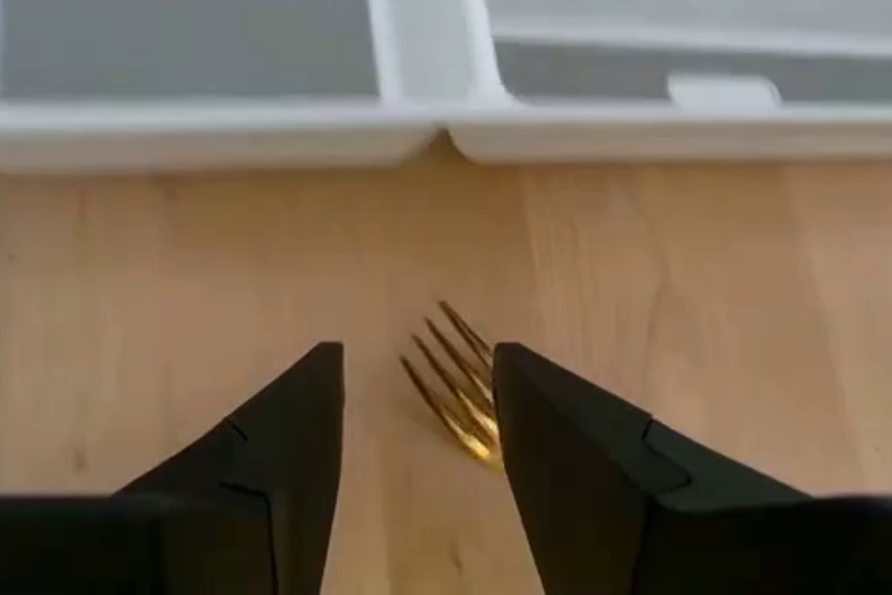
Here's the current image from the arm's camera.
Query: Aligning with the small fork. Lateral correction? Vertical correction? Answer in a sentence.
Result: Go 1.0 centimetres to the right and 2.8 centimetres down.
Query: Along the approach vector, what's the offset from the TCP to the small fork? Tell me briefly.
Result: 3.1 centimetres from the fingertips.
